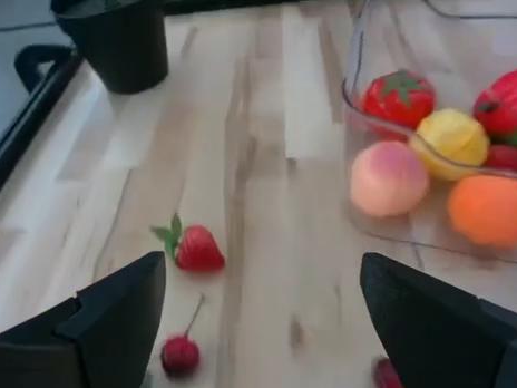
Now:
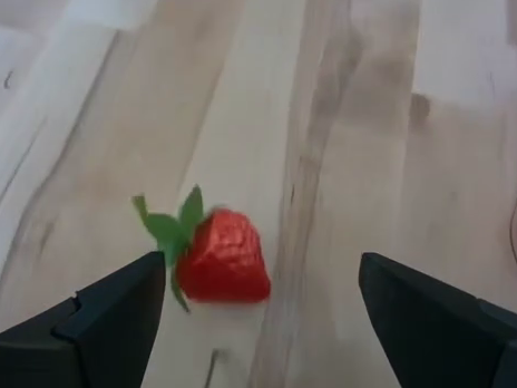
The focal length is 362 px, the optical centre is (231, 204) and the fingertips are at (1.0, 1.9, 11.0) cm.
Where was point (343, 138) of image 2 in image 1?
[253, 187]
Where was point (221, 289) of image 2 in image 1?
[198, 264]
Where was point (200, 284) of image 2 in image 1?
[186, 263]
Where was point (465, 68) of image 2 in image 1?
[312, 140]
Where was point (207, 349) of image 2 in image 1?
[197, 297]
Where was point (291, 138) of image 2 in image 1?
[226, 193]
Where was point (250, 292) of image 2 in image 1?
[213, 264]
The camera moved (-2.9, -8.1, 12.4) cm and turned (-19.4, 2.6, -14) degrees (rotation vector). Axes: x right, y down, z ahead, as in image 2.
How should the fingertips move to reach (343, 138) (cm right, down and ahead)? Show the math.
Match in image 1: (253, 187)
Lens distortion: small
Without the rotation = (253, 187) rotated by (19.4, -2.6, 14) degrees = (257, 63)
Parallax in x = 257 − 343 = -86 px
Pixels from centre = 257 − 231 = 26 px
Depth = (focal length × move right − pixels from centre × move ahead) ÷ parallax = (362 × (-2.9) − 26 × 12.4) ÷ (-86) = (-1049.8 − 322.4) ÷ (-86) = -1372.2 ÷ (-86) = 16.0 cm
Right of the camera = (x − centre x) × depth ÷ focal length = (343 − 231) × 16.0 ÷ 362 = 5.0 cm
Down from the camera = (y − centre y) × depth ÷ focal length = (138 − 204) × 16.0 ÷ 362 = -2.9 cm
Offset = (right, down, depth) − fingertips = (5.0, -2.9, 16.0) − (1.0, 1.9, 11.0) = (4.0, -4.8, 5.0) cm
Between the fingers? no
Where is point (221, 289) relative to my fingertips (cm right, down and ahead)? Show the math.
Match in image 1: (198, 264)
Lens distortion: small
Without the rotation = (198, 264) rotated by (19.4, -2.6, 14) degrees = (183, 129)
Parallax in y = 129 − 289 = -160 px
Pixels from centre = 129 − 204 = -75 px
Depth = (focal length × move down − pixels from centre × move ahead) ÷ parallax = (362 × (-8.1) − (-75) × 12.4) ÷ (-160) = (-2932.2 − (-930)) ÷ (-160) = -2002.2 ÷ (-160) = 12.5 cm
Right of the camera = (x − centre x) × depth ÷ focal length = (221 − 231) × 12.5 ÷ 362 = -0.3 cm
Down from the camera = (y − centre y) × depth ÷ focal length = (289 − 204) × 12.5 ÷ 362 = 2.9 cm
Offset = (right, down, depth) − fingertips = (-0.3, 2.9, 12.5) − (1.0, 1.9, 11.0) = (-1.3, 1.0, 1.5) cm
Between the fingers? maybe
